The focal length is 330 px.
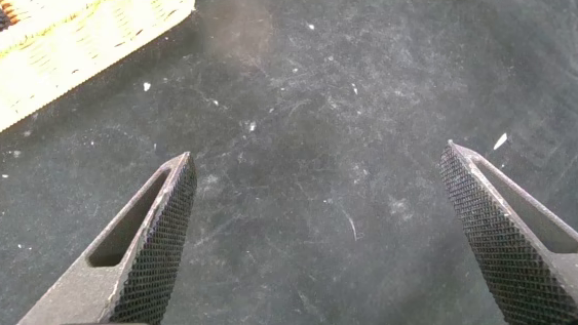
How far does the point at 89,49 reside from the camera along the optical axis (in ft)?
0.817

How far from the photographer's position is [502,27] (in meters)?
0.355

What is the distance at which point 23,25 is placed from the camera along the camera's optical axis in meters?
0.200

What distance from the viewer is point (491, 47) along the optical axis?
1.128ft

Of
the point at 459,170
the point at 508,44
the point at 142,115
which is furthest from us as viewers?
the point at 508,44

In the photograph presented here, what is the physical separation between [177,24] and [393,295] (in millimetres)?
290

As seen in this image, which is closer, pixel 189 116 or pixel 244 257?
pixel 244 257

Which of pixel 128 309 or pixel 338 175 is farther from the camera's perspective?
pixel 338 175

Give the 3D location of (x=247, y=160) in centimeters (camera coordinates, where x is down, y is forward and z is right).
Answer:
(-0.2, 26.5, -3.3)

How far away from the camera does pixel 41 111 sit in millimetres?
252

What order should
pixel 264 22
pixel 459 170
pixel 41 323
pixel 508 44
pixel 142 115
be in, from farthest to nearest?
pixel 508 44, pixel 264 22, pixel 142 115, pixel 459 170, pixel 41 323

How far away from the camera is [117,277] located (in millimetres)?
72

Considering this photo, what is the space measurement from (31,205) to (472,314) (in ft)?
1.107

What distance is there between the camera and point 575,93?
1.124 ft

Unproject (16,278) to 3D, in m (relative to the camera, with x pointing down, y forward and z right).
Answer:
(0.076, 0.215, -0.179)

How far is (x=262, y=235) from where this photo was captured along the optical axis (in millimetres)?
249

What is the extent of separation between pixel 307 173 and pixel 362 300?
0.106 metres

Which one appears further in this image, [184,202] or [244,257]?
[244,257]

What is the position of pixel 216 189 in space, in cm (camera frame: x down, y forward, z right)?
(2.1, 25.4, -5.6)

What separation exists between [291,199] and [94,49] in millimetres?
188

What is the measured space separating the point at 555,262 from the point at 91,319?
0.097 meters

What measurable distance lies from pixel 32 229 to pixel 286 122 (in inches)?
7.87

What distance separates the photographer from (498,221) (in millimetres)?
87
